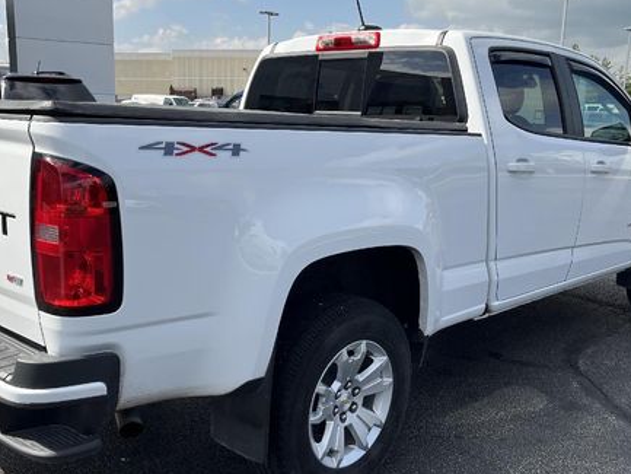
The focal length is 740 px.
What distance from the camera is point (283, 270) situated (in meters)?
2.62

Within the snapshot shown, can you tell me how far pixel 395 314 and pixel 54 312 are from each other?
1.78 m

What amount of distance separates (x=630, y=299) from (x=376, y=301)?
3481 millimetres

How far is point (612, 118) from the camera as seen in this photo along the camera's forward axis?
5031 millimetres

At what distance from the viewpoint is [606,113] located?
5009 mm

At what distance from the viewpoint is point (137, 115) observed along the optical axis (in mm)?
2227

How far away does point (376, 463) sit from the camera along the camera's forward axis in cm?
321

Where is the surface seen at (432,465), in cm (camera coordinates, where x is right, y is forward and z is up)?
(54, 343, -105)

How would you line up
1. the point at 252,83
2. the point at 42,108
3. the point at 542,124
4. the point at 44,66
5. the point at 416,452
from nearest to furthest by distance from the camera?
the point at 42,108, the point at 416,452, the point at 542,124, the point at 252,83, the point at 44,66

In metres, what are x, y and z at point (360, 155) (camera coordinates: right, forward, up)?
(0.18, 2.94, 0.32)

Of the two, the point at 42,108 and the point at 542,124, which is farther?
the point at 542,124

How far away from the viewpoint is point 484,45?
396 centimetres

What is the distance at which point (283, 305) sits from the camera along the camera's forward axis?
267cm

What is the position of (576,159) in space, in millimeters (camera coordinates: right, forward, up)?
(1509, 4377, 447)

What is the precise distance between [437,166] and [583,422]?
1.69 meters

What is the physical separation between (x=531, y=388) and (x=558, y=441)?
2.29 feet

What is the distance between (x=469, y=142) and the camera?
3.56 m

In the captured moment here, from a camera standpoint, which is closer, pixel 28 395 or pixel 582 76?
pixel 28 395

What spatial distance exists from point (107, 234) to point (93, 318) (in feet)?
0.86

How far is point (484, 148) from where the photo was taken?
364 centimetres

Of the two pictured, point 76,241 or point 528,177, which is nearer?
point 76,241

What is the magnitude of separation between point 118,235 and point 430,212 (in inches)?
62.0

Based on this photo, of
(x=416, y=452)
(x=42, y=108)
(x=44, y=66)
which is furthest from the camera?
(x=44, y=66)
